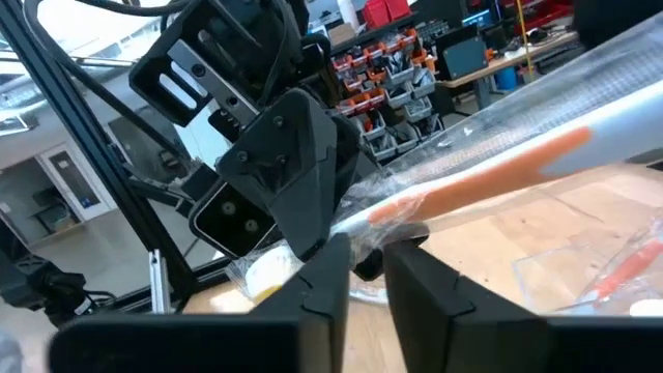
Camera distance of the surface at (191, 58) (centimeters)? Approx. 15.5 centimeters
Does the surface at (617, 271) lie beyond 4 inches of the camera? Yep
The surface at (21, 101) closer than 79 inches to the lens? Nope
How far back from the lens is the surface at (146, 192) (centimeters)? Approx. 55.0 centimeters
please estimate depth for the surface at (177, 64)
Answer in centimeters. Approx. 15.6 centimeters
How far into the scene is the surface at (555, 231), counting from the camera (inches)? Approx. 15.4 inches
